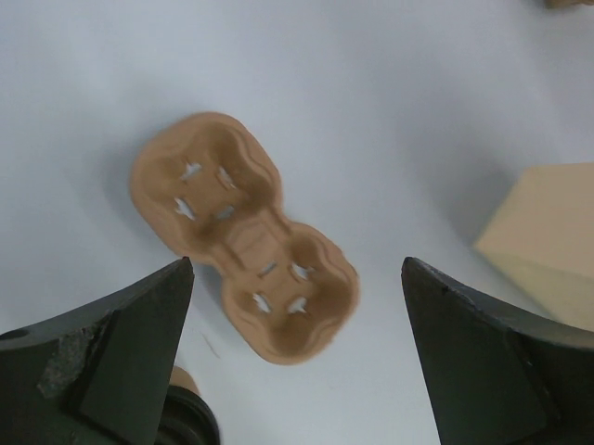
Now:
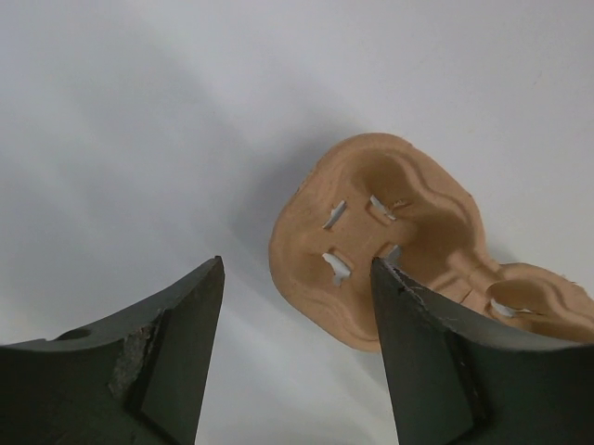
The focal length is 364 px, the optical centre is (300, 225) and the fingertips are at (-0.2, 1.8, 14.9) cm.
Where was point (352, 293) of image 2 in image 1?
[189, 226]
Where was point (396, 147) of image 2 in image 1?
[233, 125]
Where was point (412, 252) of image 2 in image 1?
[241, 212]
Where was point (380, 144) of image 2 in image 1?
[222, 120]
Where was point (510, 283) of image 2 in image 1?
[298, 239]
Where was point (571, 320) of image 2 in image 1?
[333, 272]
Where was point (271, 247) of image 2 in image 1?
[132, 177]
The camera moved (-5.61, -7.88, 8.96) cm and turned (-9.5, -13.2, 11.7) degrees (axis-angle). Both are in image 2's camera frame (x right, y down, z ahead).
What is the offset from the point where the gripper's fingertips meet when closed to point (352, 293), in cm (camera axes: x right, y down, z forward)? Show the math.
Match in image 1: (189, 226)
Lens distortion: small
With the camera's turn undone = (189, 226) rotated by (9.5, 13.2, -11.7) degrees = (271, 180)
Parallax in y = 180 - 293 = -113 px
Pixels from centre = 180 - 225 = -45 px
Depth = (focal length * move down - pixels from centre * move ahead) / parallax = (364 * (-7.88) - (-45) * 8.96) / (-113) = (-2868.32 - (-403.2)) / (-113) = -2465.12 / (-113) = 21.8 cm
Right of the camera = (x - centre x) * depth / focal length = (352 - 300) * 21.8 / 364 = 3.1 cm
Down from the camera = (y - centre y) * depth / focal length = (293 - 225) * 21.8 / 364 = 4.1 cm
From the fingertips = (right, down, depth) - fingertips = (3.1, 4.1, 21.8) - (-0.2, 1.8, 14.9) = (3.3, 2.3, 6.9) cm
Between the fingers? no
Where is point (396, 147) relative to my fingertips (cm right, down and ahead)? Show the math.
Match in image 1: (233, 125)
Lens distortion: small
With the camera's turn undone = (233, 125) rotated by (9.5, 13.2, -11.7) degrees = (290, 68)
Parallax in x = 290 - 396 = -106 px
Pixels from centre = 290 - 300 = -10 px
Depth = (focal length * move right - pixels from centre * move ahead) / parallax = (364 * (-5.61) - (-10) * 8.96) / (-106) = (-2042.04 - (-89.6)) / (-106) = -1952.44 / (-106) = 18.4 cm
Right of the camera = (x - centre x) * depth / focal length = (396 - 300) * 18.4 / 364 = 4.9 cm
Down from the camera = (y - centre y) * depth / focal length = (147 - 225) * 18.4 / 364 = -3.9 cm
From the fingertips = (right, down, depth) - fingertips = (4.9, -3.9, 18.4) - (-0.2, 1.8, 14.9) = (5.1, -5.7, 3.5) cm
Between the fingers? no
